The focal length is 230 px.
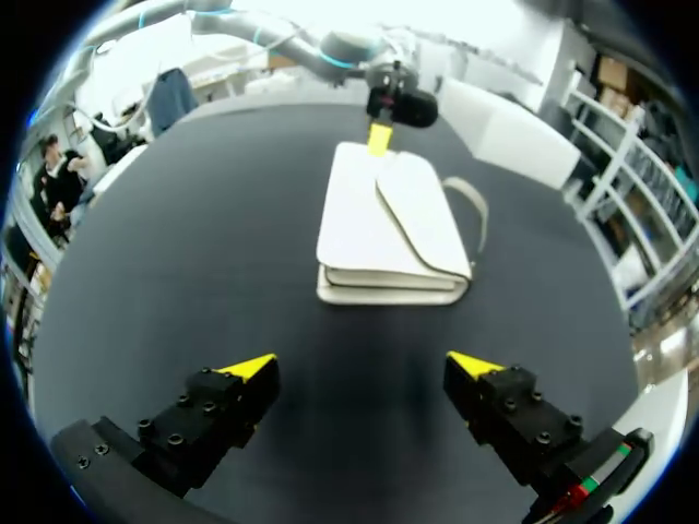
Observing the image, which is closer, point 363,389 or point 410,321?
point 363,389

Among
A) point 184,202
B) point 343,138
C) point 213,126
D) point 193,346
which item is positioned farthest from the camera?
point 213,126

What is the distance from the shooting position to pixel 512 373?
2.87 inches

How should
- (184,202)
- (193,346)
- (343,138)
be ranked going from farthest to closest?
(343,138), (184,202), (193,346)

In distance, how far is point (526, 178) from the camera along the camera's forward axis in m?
0.443

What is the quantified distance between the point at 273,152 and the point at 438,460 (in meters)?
0.490

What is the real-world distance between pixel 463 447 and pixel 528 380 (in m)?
0.135

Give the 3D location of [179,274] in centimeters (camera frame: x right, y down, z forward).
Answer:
(-20.8, 0.3, 20.7)

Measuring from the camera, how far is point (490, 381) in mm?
70

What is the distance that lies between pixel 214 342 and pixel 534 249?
0.435 metres

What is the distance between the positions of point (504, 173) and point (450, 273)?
0.429 m

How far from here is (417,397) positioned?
0.556 feet

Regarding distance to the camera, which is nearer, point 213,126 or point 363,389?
point 363,389

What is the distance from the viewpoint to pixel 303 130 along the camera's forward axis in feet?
1.397

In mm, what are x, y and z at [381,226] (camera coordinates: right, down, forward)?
(17, -38, 190)

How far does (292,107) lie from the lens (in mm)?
534

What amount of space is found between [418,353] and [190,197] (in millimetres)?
385

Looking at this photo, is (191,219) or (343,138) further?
(343,138)

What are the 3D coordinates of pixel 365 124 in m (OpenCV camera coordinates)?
(0.011, -0.345, 0.467)

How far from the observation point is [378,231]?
18.6 cm

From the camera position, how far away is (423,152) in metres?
0.410

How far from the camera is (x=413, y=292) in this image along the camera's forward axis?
0.203m

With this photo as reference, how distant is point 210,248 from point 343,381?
0.209 meters
